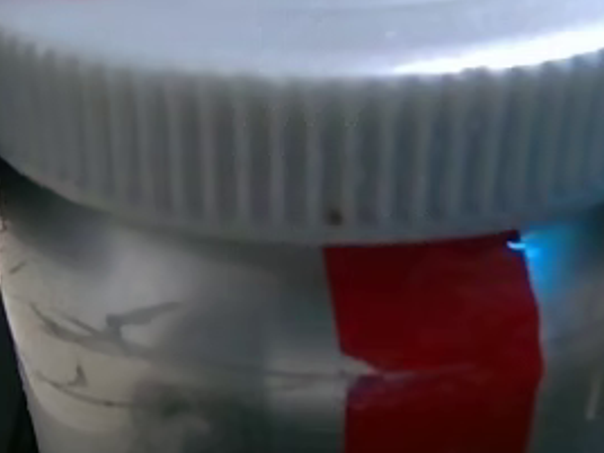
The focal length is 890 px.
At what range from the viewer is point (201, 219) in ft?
0.193

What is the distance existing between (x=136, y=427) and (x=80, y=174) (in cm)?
2.1

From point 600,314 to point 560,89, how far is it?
20mm

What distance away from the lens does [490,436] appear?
0.223ft

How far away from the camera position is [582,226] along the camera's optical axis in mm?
65

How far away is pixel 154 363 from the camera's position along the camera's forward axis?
66 mm

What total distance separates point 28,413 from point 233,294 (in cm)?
3.4

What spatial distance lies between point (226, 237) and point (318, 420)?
1.6 centimetres

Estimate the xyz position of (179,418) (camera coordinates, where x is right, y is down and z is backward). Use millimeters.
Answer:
(-9, 15, -67)

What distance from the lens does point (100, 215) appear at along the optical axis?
2.51 inches

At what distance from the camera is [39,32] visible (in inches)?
2.37

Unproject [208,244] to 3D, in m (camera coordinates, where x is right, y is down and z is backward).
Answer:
(-0.007, 0.001, -0.062)

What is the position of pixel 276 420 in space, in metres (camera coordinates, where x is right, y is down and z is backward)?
(-0.002, 0.014, -0.065)

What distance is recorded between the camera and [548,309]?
2.59 inches

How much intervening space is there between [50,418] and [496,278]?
0.039 metres

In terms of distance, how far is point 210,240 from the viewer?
0.061 m

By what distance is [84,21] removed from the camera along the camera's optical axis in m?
0.061
